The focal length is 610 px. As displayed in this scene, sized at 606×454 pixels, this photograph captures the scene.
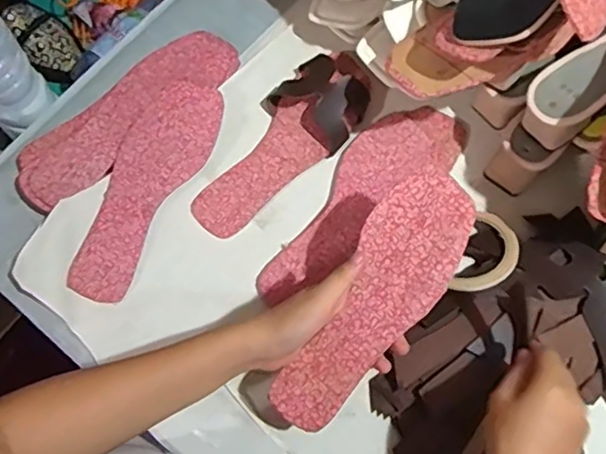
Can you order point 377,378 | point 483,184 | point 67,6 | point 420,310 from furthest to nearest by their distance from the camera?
point 67,6, point 483,184, point 377,378, point 420,310

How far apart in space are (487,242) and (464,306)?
8.2cm

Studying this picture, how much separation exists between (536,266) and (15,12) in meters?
0.737

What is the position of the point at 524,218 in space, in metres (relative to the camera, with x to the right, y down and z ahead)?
(0.227, -0.009, 0.623)

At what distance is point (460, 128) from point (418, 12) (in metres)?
0.139

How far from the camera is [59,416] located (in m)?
0.415

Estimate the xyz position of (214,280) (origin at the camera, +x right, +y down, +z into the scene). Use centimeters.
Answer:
(-8.8, 5.3, 60.8)

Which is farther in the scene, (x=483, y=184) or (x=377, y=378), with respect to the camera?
(x=483, y=184)

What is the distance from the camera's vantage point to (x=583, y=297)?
22.08 inches

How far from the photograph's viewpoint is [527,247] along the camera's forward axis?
1.923 ft

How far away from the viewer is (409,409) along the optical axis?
0.549m

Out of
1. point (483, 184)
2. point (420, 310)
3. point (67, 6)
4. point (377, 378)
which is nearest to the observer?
point (420, 310)

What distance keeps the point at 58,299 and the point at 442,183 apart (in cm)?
38.9

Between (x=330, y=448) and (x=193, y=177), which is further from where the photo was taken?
(x=193, y=177)

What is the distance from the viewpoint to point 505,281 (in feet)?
1.851

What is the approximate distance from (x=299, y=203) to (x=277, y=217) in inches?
1.10

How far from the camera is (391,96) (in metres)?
0.676

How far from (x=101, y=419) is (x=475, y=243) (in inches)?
15.23

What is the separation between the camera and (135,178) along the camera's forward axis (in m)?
0.623

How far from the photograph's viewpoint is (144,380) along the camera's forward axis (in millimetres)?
442

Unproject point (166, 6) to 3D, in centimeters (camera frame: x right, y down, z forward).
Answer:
(-16.2, -26.2, 72.0)

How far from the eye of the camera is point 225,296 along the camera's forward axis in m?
0.603

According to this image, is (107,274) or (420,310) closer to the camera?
(420,310)
